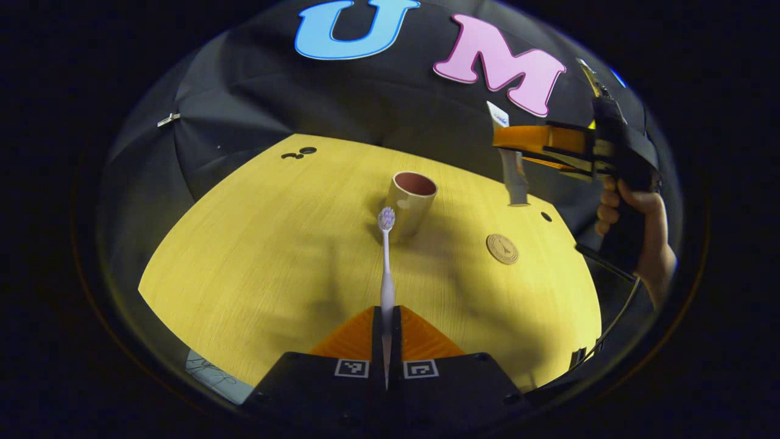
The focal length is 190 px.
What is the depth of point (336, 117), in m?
0.502
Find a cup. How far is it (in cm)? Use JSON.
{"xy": [404, 196], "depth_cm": 28.1}
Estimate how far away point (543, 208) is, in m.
0.602
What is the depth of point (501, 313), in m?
0.252
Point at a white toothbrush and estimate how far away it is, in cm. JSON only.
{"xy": [386, 218], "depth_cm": 16.8}
